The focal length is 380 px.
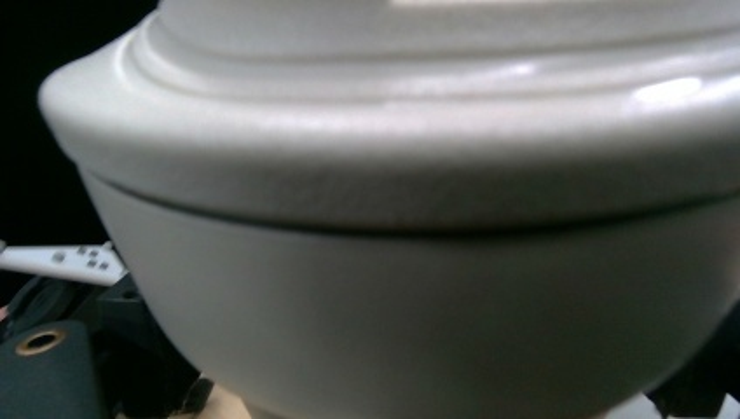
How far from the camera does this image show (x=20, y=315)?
0.21 metres

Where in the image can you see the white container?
[419,262]

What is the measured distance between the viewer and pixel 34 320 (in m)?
0.20
